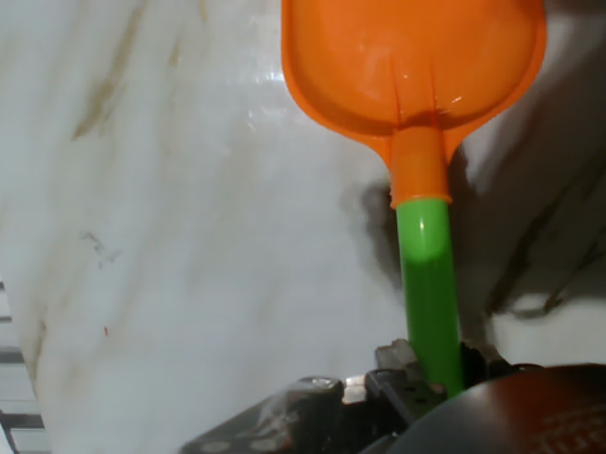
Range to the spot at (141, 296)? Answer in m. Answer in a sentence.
The spot at (141, 296) has a depth from the camera of 0.310 meters.
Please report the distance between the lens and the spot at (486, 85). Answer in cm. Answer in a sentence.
The spot at (486, 85) appears at a camera distance of 19.0 centimeters.
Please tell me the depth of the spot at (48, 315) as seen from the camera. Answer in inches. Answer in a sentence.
From the viewpoint of this photo, the spot at (48, 315) is 12.8 inches away.
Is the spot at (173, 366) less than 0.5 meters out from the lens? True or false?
True
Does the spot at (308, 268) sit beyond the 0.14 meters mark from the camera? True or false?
True
